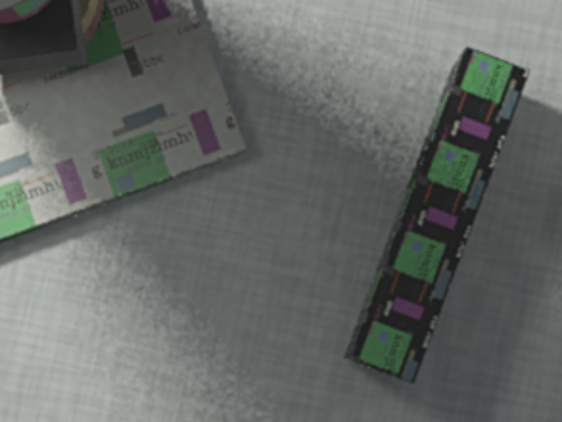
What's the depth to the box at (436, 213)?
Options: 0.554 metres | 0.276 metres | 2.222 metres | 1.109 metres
1.109 metres
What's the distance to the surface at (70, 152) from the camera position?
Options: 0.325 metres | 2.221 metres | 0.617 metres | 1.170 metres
1.170 metres
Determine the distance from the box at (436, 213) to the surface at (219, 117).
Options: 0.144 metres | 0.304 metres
0.144 metres
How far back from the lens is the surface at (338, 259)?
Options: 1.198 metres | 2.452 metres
1.198 metres
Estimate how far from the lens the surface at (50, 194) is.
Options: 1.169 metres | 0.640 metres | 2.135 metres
1.169 metres
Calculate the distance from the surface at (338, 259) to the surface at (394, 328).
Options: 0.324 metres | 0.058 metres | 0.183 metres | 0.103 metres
0.103 metres
